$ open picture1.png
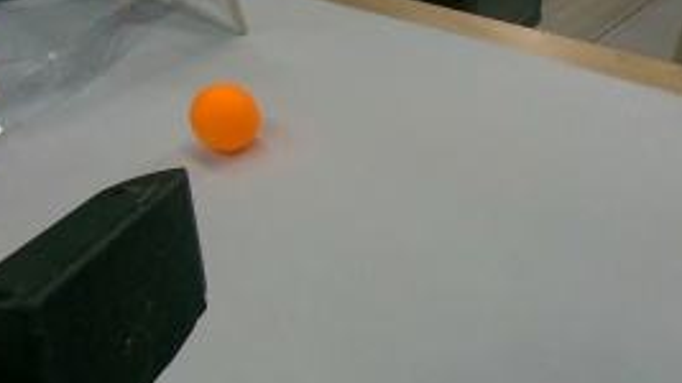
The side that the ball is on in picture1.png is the left.
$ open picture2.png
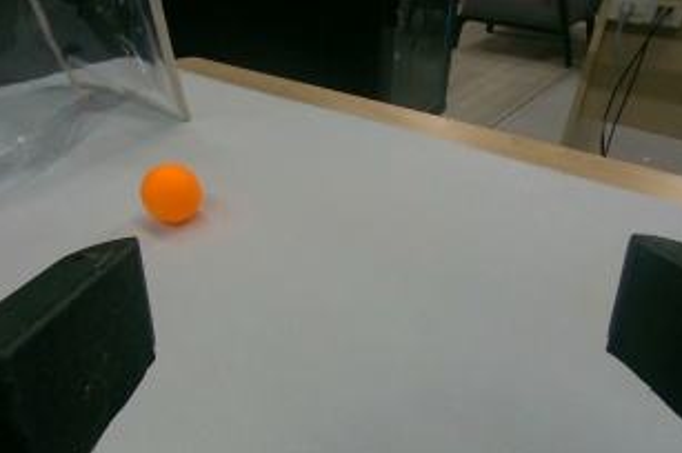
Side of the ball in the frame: left.
